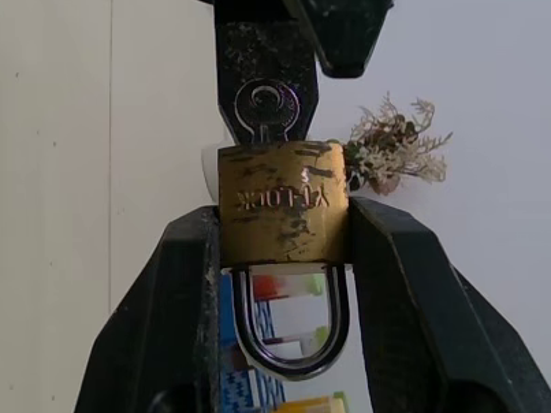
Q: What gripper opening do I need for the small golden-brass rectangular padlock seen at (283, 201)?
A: Approximately 2.4 centimetres.
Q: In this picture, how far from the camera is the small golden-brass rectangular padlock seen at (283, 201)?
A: Approximately 9.8 centimetres.
